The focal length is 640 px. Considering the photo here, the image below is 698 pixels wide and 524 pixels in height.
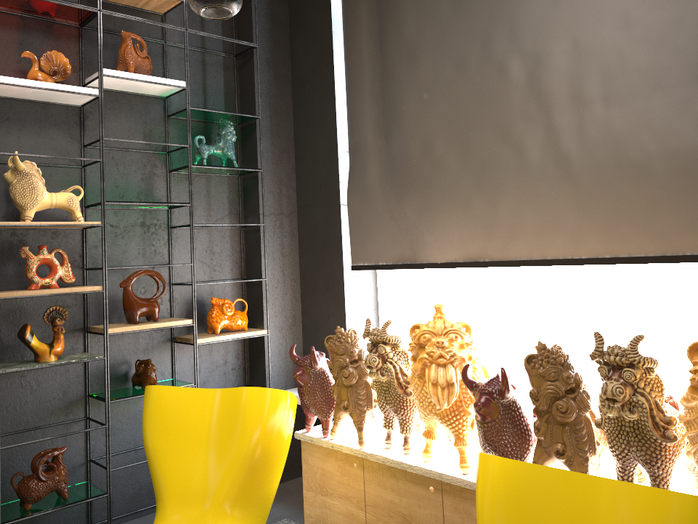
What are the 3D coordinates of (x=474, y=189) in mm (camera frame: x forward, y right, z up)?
(3157, 622, 360)

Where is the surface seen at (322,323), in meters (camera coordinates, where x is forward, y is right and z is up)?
(4.10, -0.16, -0.38)

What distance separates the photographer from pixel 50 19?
11.1 ft

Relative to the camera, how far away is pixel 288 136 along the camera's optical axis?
421 centimetres

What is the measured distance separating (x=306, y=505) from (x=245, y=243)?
166 centimetres

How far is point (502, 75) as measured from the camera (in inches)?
119

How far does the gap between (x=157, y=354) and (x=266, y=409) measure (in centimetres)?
144

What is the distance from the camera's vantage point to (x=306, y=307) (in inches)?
166

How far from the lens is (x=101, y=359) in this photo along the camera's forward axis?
10.8 ft

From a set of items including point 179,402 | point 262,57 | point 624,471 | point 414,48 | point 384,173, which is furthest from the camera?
point 262,57

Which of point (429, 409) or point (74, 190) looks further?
point (74, 190)

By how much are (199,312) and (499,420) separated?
2.20 metres

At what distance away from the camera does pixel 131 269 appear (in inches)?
145

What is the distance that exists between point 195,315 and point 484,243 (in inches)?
65.0

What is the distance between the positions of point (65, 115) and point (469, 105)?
7.08 ft

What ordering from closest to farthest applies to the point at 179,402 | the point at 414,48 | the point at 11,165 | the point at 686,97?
the point at 686,97
the point at 179,402
the point at 11,165
the point at 414,48

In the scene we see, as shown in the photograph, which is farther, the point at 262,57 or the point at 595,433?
the point at 262,57

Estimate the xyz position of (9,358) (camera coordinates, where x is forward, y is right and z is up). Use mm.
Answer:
(3258, -1690, -477)

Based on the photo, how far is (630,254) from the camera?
262 centimetres

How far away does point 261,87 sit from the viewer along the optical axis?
13.4ft

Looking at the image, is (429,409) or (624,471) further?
(429,409)

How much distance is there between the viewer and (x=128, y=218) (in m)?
3.67

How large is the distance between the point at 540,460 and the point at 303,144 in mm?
2566
